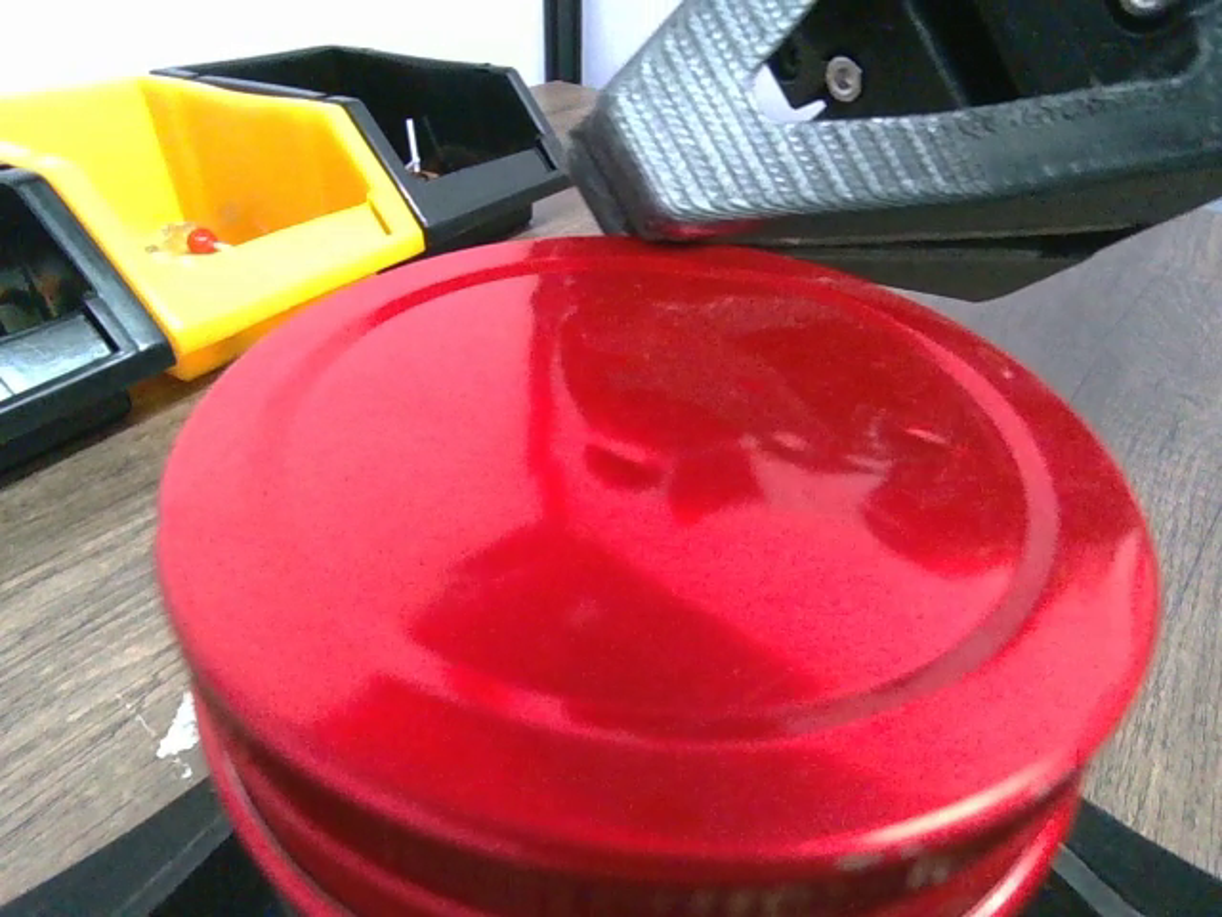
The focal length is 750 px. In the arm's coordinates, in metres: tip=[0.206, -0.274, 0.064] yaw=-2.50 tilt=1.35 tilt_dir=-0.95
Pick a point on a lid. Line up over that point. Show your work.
Lid: pixel (596, 553)
Going straight down, the gripper lands at: (623, 737)
Gap right in the image ≈ -0.005 m
Gap up in the image ≈ -0.016 m, ignoring height (the point only appears above the landing spot because of the viewpoint)
Image right, in the arm's axes = (cos(yaw), sin(yaw)) = (cos(-2.50), sin(-2.50)) = (-0.801, -0.598)
Image up, in the arm's axes = (-sin(yaw), cos(yaw)) = (0.598, -0.801)
Move = gap right × image right + gap up × image up = -0.005 × (-0.801, -0.598) + (-0.016) × (0.598, -0.801) = (-0.006, 0.016) m
Goal = tip + move = (0.206, -0.274) + (-0.006, 0.016) = (0.200, -0.258) m
Length of the move = √((-0.006)² + 0.016²) = 0.017 m
Lined up already (within 0.02 m)? 0.017 < 0.02, so yes
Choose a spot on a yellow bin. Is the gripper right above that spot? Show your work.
Yellow bin: pixel (146, 153)
Going straight down, the gripper lands at: (623, 737)
Gap right in the image ≈ -0.246 m
Gap up in the image ≈ 0.354 m
Image right, in the arm's axes = (cos(yaw), sin(yaw)) = (cos(-2.50), sin(-2.50)) = (-0.801, -0.598)
Image up, in the arm's axes = (-sin(yaw), cos(yaw)) = (0.598, -0.801)
Move = gap right × image right + gap up × image up = -0.246 × (-0.801, -0.598) + 0.354 × (0.598, -0.801) = (0.409, -0.136) m
Goal = tip + move = (0.206, -0.274) + (0.409, -0.136) = (0.615, -0.410) m
Length of the move = √(0.409² + (-0.136)²) = 0.431 m
Lined up (within 0.02 m)? 0.431 ≥ 0.02, so no
